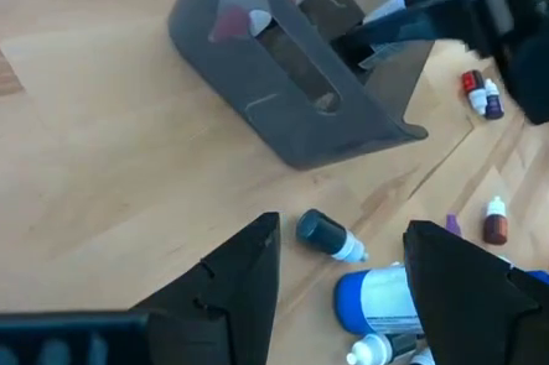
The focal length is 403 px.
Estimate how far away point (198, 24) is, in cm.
19.0
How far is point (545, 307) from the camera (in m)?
0.06
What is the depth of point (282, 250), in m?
0.22
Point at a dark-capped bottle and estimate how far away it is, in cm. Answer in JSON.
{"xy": [326, 234], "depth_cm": 22.3}
